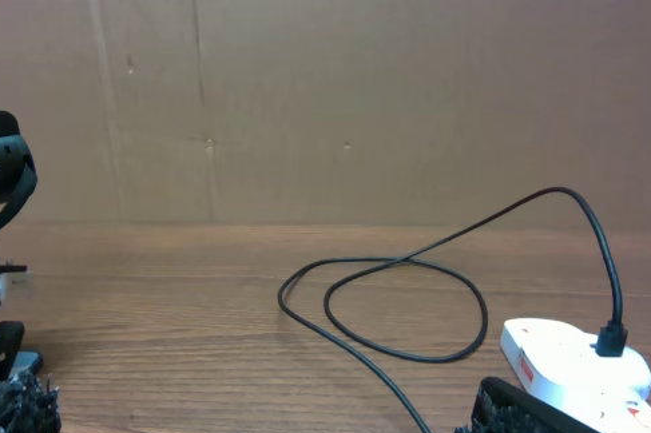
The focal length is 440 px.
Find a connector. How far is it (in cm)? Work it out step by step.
Pixel: (614, 333)
Endpoints: (607, 355), (616, 323)
Size in pixels = sqrt((616 - 607)^2 + (355 - 323)^2) = 33 px
Physical size ≈ 2.3 cm
Depth = focal length * physical size / size in pixels = 440 * 2.3 / 33 = 30.7 cm
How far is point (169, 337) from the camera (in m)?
0.410
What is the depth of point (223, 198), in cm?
63.1
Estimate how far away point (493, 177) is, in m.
0.565
